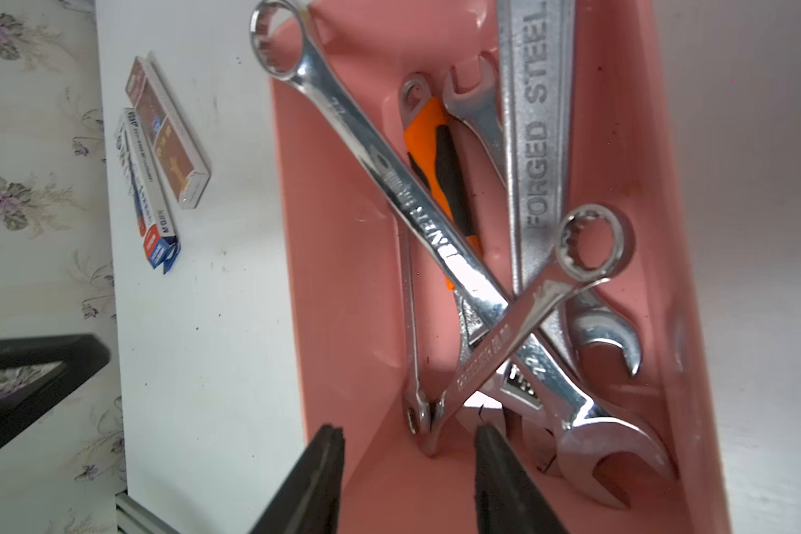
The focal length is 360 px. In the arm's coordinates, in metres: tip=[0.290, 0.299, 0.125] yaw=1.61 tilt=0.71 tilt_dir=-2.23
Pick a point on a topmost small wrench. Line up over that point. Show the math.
Topmost small wrench: at (521, 332)
Where the gripper would land: (490, 363)
Gap right in the image ≈ 0.015 m
Gap up in the image ≈ 0.017 m
Image right, in the arm's axes = (cos(yaw), sin(yaw)) = (cos(1.61), sin(1.61)) = (-0.039, 0.999)
Image up, in the arm's axes = (-sin(yaw), cos(yaw)) = (-0.999, -0.039)
Move = gap right × image right + gap up × image up = 0.015 × (-0.039, 0.999) + 0.017 × (-0.999, -0.039) = (-0.018, 0.014) m
Target = tip + move = (0.290, 0.299) + (-0.018, 0.014) = (0.272, 0.313) m
Distance to move = √((-0.018)² + 0.014²) = 0.023 m
Lined up before moving (within 0.02 m)? 0.023 ≥ 0.02, so no
